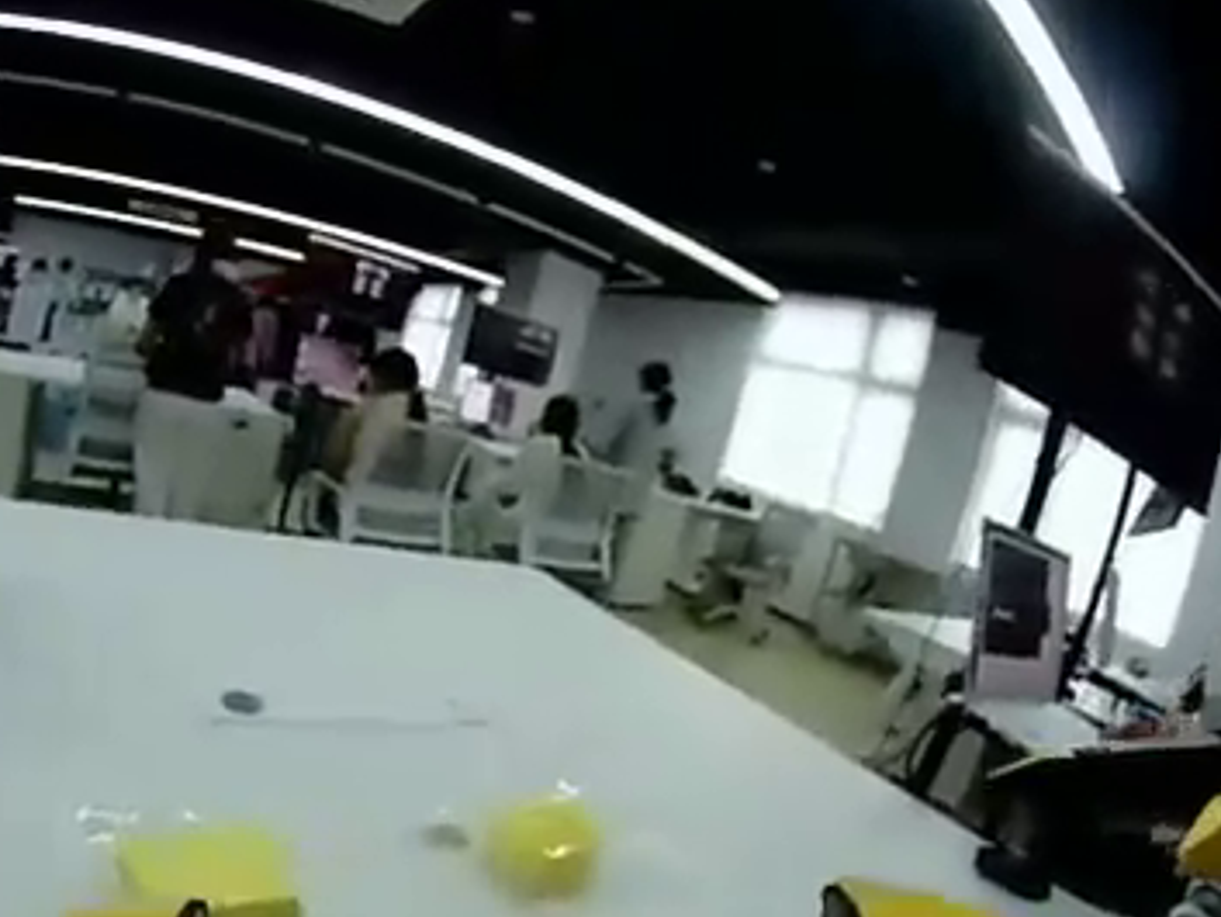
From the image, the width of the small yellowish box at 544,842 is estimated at eight centimetres.
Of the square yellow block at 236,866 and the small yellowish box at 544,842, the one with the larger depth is the small yellowish box.
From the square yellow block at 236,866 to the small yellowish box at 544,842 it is twenty centimetres.
